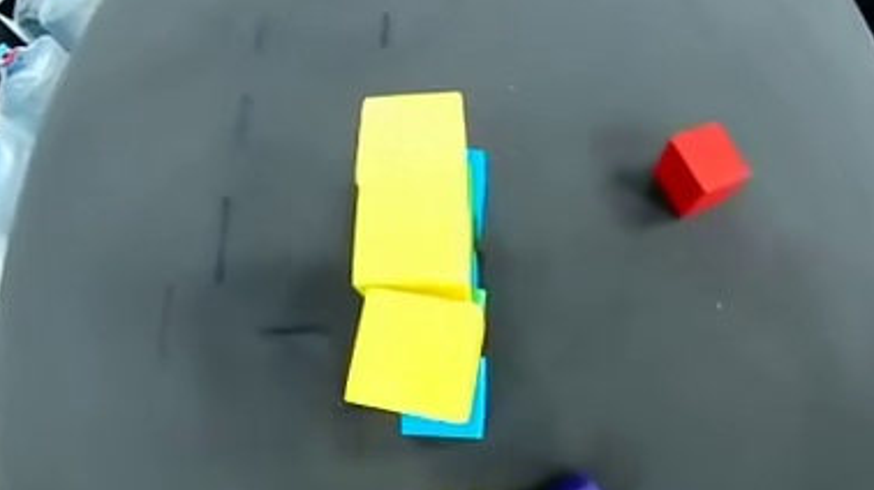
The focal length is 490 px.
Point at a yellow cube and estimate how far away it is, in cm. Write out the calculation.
Pixel: (417, 354)
Edges: (358, 344), (476, 365)
Size in pixels = √((476 − 358)² + (365 − 344)²) = 120 px
True size ≈ 3.0 cm
Distance = focal length × true size ÷ size in pixels = 490 × 3.0 ÷ 120 = 12.2 cm
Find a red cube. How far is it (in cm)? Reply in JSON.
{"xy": [699, 169], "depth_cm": 18.9}
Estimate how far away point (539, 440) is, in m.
0.200
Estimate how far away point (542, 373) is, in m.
0.206
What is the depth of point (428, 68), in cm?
24.2
